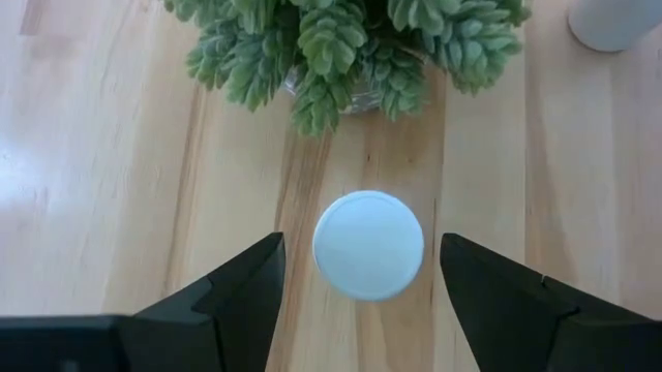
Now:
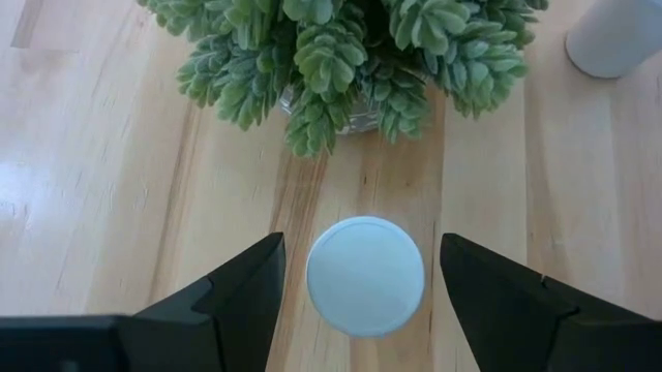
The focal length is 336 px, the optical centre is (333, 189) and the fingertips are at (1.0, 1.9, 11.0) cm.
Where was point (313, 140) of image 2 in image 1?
[318, 119]
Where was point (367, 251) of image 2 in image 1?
[370, 223]
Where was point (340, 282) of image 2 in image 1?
[345, 252]
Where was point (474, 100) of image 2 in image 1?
[470, 78]
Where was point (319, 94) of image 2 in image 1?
[322, 75]
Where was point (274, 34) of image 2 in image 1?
[278, 18]
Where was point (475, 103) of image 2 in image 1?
[471, 81]
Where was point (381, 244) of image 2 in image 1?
[383, 217]
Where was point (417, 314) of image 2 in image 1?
[416, 282]
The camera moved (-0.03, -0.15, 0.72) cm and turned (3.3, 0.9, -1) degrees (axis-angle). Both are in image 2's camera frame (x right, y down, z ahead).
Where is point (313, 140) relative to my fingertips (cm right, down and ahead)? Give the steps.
In image 1: (318, 119)
Lens distortion: small
With the camera's turn undone = (318, 119) rotated by (-3.3, -0.9, 1) degrees = (314, 139)
Disparity in x = 314 - 313 = 1 px, too small to triangulate
Depth ~ 11.1 cm
Right of the camera = (x - centre x) * depth / focal length = (313 - 333) * 11.1 / 336 = -0.7 cm
Down from the camera = (y - centre y) * depth / focal length = (140 - 189) * 11.1 / 336 = -1.6 cm
Offset = (right, down, depth) - fingertips = (-0.7, -1.6, 11.1) - (1.0, 1.9, 11.0) = (-1.7, -3.5, 0.1) cm
Is that point where the fingertips would close? no
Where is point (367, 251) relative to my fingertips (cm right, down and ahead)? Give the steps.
In image 1: (370, 223)
Lens distortion: small
With the camera's turn undone = (370, 223) rotated by (-3.3, -0.9, 1) degrees = (364, 243)
Disparity in y = 243 - 251 = -8 px, too small to triangulate
Depth ~ 10.4 cm
Right of the camera = (x - centre x) * depth / focal length = (367 - 333) * 10.4 / 336 = 1.1 cm
Down from the camera = (y - centre y) * depth / focal length = (251 - 189) * 10.4 / 336 = 1.9 cm
Offset = (right, down, depth) - fingertips = (1.1, 1.9, 10.4) - (1.0, 1.9, 11.0) = (0.1, 0.0, -0.6) cm
Is that point where the fingertips would close? yes
